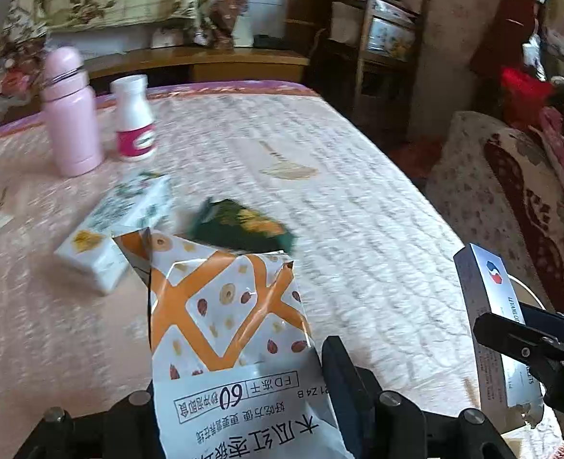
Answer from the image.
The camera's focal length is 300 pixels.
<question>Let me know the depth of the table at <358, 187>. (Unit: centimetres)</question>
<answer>Estimated at 36.1 cm.</answer>
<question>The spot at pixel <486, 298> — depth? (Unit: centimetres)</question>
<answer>I'd estimate 14.1 cm.</answer>
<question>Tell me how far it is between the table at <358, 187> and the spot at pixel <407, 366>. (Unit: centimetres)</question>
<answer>22.7 cm or so.</answer>
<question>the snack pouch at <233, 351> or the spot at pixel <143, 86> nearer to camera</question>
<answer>The snack pouch at <233, 351> is closer.</answer>
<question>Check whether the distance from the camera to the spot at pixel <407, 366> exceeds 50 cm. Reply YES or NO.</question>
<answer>NO</answer>
